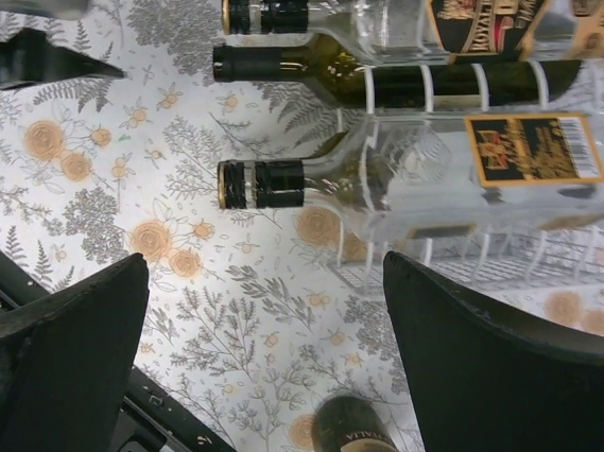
### Shifting the gripper to the camera's right: is that moving closer to the wine bottle near <347, 430>?
yes

### When the gripper slides sideways to push the wine bottle near <347, 430>, which side of the gripper leads, left or right, from the camera's view?
right

